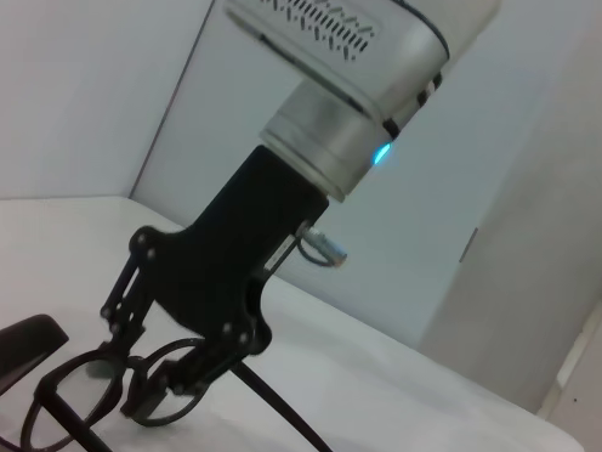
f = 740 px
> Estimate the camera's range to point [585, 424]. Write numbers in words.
one thousand eight hundred nine millimetres
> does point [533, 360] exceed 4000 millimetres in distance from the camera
no
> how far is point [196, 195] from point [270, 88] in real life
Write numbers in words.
one hundred fifty-nine millimetres
